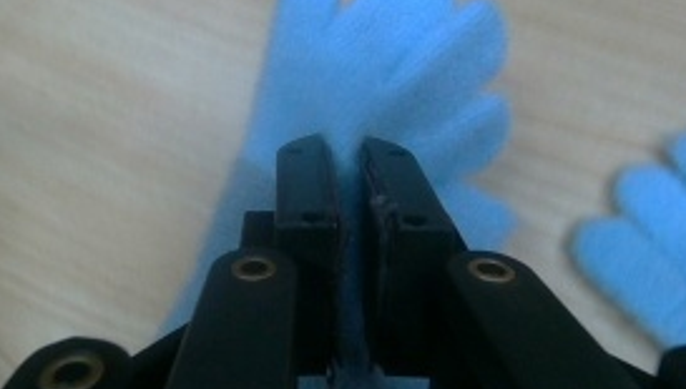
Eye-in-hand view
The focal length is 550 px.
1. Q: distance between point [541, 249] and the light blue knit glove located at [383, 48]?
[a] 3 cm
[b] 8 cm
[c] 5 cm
[b]
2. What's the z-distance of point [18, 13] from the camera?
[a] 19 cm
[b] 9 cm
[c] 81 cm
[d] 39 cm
[a]
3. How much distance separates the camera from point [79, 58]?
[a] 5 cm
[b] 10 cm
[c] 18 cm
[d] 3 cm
[c]
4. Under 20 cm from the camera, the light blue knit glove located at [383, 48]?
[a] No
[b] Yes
[b]
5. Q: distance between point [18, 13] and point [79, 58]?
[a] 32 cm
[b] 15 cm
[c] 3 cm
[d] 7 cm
[c]
